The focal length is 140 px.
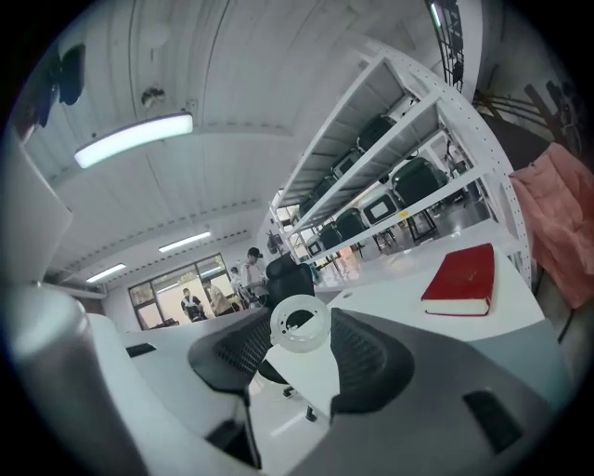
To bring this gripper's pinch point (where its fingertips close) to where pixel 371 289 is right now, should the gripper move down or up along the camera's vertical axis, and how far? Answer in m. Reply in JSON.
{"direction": "down", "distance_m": 0.208}

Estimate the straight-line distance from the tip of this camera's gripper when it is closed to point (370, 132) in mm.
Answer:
1225

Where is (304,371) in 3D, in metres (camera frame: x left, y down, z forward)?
(-0.018, 0.394, 0.332)

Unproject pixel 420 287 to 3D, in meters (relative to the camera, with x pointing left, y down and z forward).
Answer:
(-0.457, 0.179, 0.416)

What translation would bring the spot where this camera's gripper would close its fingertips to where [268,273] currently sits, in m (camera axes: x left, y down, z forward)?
(0.286, 0.278, 1.233)

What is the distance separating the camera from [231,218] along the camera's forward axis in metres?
3.80

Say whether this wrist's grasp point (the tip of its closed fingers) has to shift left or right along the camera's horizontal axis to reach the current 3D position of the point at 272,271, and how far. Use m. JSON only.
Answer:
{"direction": "left", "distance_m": 0.245}

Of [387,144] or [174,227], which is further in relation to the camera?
[174,227]

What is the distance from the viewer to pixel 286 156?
97.26 inches

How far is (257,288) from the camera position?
6.813 feet

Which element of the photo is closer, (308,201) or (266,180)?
(308,201)

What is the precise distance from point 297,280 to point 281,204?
1215mm

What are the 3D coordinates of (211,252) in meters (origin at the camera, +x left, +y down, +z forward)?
(3.119, 0.446, 4.550)

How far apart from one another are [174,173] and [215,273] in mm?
3764

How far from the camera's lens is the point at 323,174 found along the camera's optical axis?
172.8 centimetres

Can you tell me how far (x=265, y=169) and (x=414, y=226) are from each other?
3.45 m

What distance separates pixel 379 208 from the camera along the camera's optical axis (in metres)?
1.00

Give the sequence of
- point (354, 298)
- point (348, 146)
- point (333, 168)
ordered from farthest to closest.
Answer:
point (348, 146) → point (333, 168) → point (354, 298)

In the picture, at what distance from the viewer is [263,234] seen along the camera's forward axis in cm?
572.3

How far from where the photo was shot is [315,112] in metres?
1.56

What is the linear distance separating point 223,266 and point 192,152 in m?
4.02

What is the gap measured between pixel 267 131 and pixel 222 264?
4466 mm

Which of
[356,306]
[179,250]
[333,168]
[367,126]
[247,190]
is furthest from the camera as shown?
[179,250]

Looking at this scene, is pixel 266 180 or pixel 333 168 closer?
pixel 333 168

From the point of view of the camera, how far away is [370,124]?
0.79 meters

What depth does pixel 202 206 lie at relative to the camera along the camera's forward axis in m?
2.72

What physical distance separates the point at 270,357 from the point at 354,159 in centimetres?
138.4
